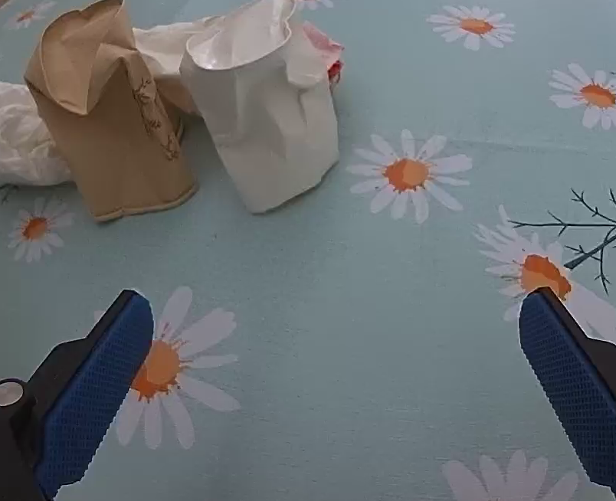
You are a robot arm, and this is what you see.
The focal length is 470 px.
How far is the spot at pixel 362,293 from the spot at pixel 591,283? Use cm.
9.1
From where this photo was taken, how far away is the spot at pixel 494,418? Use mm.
140
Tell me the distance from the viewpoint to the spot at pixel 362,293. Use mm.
174
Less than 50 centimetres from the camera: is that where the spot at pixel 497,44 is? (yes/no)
yes
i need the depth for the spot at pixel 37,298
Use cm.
18.5
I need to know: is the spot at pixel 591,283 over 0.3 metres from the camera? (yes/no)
no
